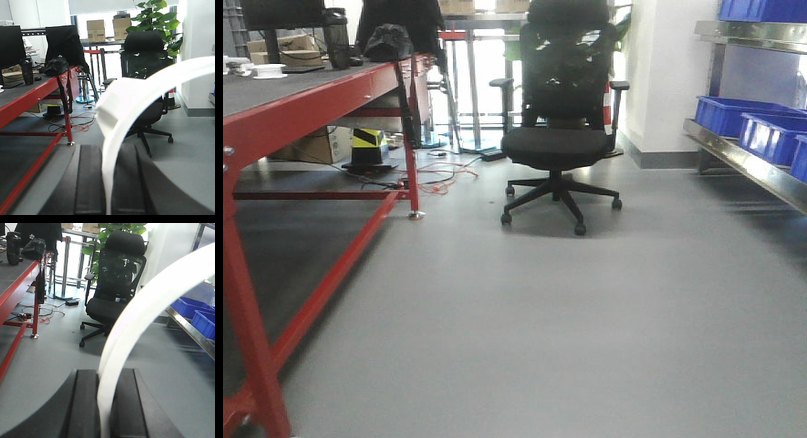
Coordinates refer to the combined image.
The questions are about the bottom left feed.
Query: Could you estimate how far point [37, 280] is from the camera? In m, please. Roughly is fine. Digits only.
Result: 1.8
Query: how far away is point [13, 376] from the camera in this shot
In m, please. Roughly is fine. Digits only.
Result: 1.6
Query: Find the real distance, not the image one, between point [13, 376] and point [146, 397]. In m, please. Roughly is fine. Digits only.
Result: 1.7
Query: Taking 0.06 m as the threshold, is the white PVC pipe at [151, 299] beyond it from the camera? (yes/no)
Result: yes
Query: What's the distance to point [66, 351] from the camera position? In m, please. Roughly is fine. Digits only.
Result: 2.0
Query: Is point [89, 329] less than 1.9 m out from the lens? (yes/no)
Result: no
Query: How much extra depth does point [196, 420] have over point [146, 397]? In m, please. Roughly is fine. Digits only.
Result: 1.5
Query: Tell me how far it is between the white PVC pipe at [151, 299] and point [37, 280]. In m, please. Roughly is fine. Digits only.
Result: 1.9
